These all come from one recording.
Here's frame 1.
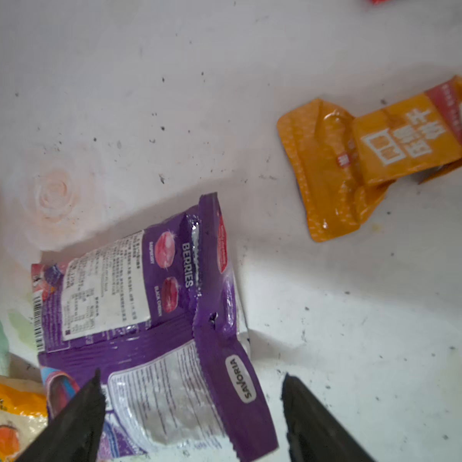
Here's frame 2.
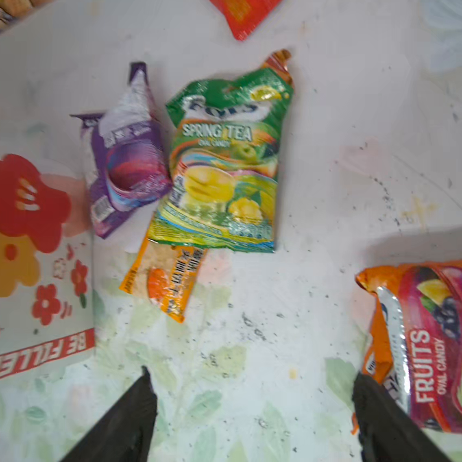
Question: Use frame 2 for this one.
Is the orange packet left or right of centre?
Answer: left

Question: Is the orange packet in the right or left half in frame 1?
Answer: right

